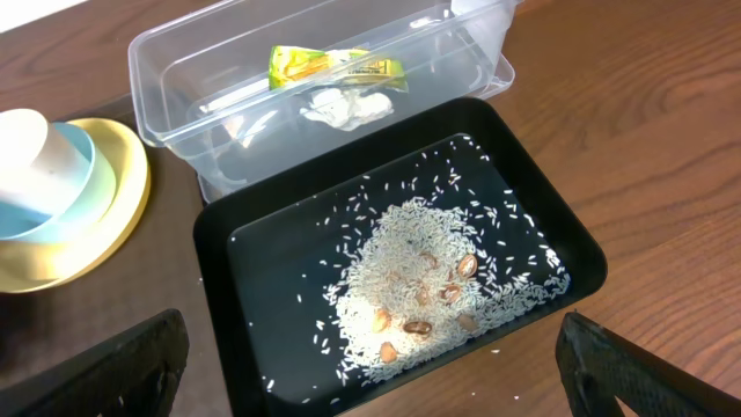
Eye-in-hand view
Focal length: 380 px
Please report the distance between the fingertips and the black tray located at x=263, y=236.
That's about 25.2 cm.
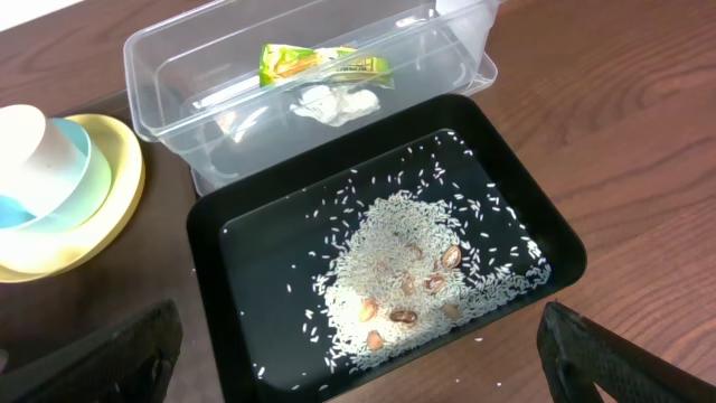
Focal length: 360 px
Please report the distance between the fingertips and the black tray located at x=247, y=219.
That's about 25.9 cm.
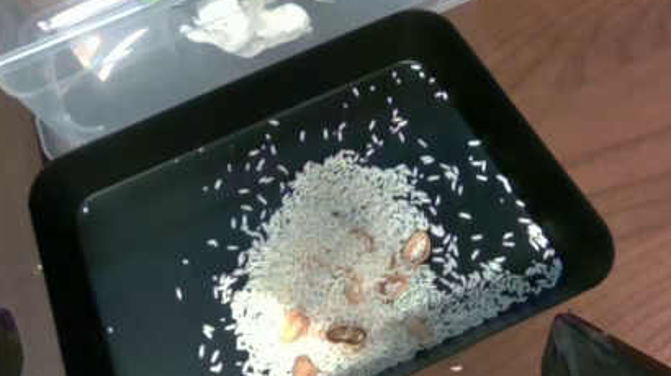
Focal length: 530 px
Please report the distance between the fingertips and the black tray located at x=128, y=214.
That's about 24.9 cm.
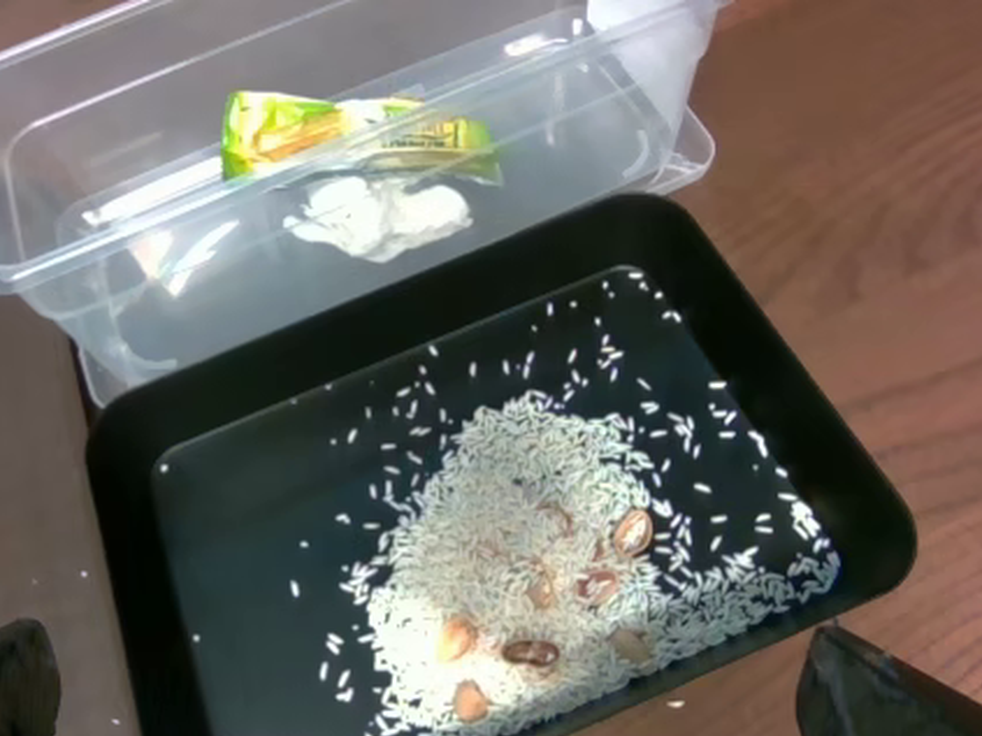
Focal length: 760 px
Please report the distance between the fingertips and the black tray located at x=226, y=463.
That's about 25.1 cm.
